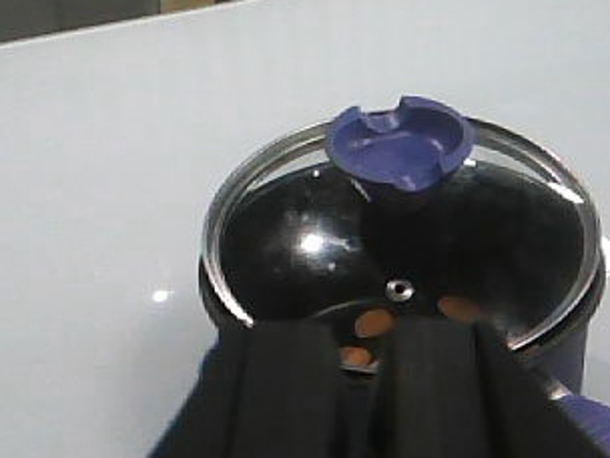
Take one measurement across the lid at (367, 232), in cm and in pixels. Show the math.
Actual size ≈ 16.9 cm
Edge pixels: (203, 251), (592, 208)
Size in the image = √((592 − 203)² + (251 − 208)²) = 391 px
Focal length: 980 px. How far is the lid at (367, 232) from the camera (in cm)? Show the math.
Depth = focal length × actual size ÷ size in the image = 980 × 16.9 ÷ 391 = 42.4 cm
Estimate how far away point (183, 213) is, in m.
0.615
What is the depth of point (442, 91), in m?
0.754
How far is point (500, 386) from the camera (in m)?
0.100
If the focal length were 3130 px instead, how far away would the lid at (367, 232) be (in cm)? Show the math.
Depth = focal length × actual size ÷ size in the image = 3130 × 16.9 ÷ 391 = 135.3 cm
